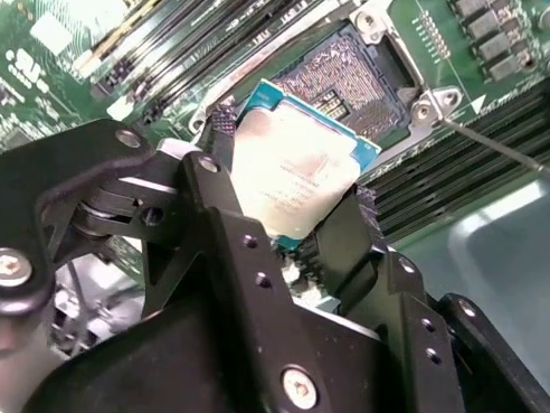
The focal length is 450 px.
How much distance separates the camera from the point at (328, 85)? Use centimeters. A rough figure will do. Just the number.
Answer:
18
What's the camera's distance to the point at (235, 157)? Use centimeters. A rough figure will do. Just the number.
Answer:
14
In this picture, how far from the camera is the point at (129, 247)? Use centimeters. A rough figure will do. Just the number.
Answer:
24
